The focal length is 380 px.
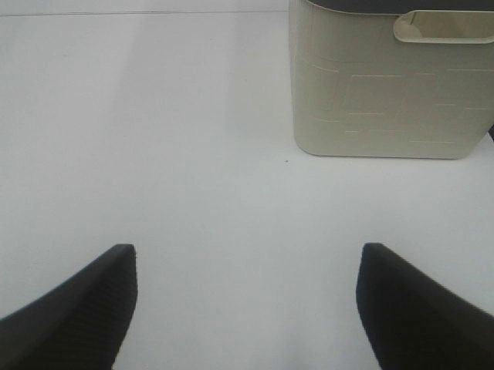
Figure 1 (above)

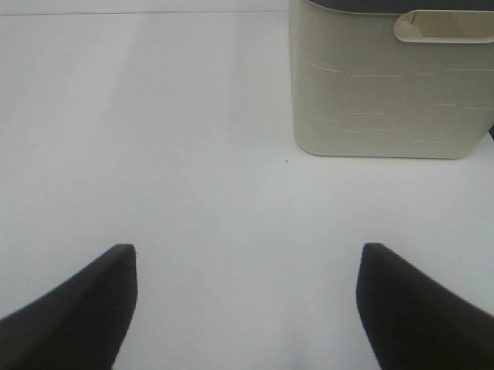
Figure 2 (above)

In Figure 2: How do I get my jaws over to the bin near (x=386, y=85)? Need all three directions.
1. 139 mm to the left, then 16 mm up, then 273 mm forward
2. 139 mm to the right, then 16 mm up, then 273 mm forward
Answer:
2.
